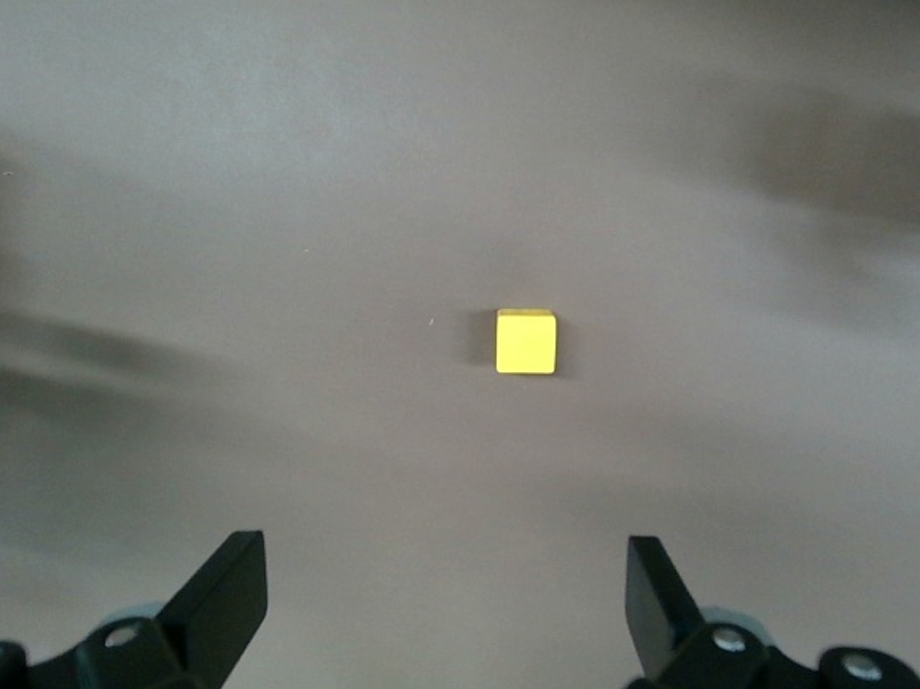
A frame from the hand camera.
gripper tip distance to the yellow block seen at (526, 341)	360 millimetres
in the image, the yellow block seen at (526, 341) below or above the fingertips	above
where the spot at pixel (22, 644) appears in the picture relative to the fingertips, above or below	below
